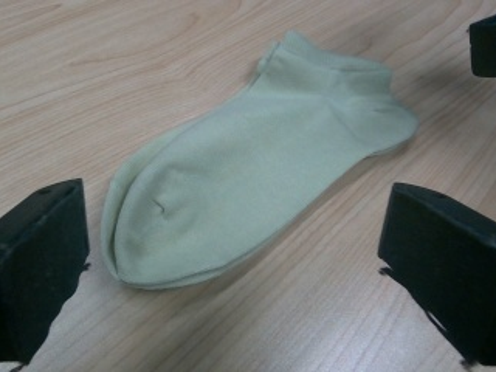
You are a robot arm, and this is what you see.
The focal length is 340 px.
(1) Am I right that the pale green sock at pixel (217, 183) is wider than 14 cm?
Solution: no
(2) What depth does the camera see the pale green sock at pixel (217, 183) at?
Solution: I'd estimate 172 mm.
